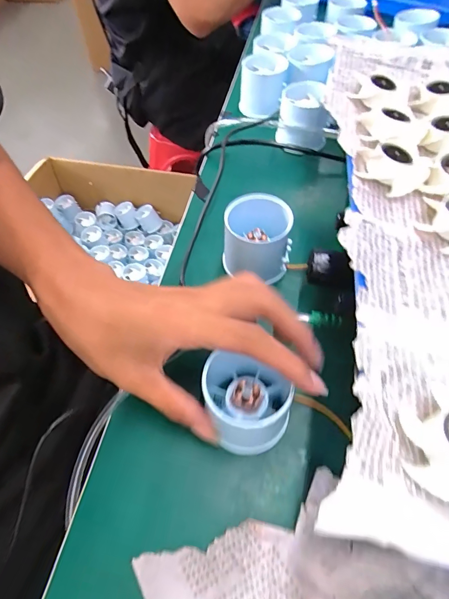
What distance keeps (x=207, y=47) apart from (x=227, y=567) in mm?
981

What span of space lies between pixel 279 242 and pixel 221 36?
77.2cm

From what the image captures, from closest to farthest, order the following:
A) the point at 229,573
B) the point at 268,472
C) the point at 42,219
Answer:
the point at 229,573 → the point at 268,472 → the point at 42,219

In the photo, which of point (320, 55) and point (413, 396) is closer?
point (413, 396)

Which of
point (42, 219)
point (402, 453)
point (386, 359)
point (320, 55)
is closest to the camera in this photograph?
point (402, 453)

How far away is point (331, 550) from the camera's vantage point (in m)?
0.197

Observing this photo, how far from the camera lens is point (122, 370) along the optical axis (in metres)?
0.214

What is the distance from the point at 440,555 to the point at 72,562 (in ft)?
0.634

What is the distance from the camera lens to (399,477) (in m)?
0.142

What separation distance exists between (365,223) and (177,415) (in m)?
0.155

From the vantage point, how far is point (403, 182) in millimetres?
231

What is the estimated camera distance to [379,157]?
0.228 metres

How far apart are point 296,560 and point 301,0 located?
65.3 centimetres

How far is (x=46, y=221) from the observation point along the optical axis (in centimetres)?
27.4

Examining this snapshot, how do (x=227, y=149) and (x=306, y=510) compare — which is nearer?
(x=306, y=510)

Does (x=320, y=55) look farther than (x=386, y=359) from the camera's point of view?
Yes

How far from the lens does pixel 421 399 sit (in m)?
0.162

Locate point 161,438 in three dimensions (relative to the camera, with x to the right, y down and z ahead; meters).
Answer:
(-0.041, 0.089, 0.240)

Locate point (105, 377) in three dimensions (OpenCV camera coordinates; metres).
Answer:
(-0.070, 0.046, 0.220)

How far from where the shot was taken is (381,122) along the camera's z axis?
0.845 feet

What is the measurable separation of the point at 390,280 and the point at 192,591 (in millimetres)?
190

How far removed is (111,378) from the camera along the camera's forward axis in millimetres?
218

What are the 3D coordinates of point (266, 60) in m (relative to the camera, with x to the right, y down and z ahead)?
(0.048, -0.273, 0.419)
